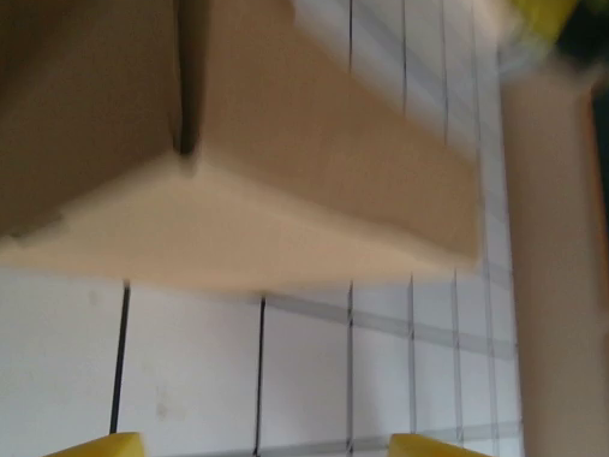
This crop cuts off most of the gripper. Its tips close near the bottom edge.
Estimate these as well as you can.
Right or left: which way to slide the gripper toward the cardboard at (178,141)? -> left
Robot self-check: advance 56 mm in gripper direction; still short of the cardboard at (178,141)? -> no
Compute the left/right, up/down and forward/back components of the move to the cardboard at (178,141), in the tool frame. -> 18 mm to the left, then 55 mm up, then 33 mm forward
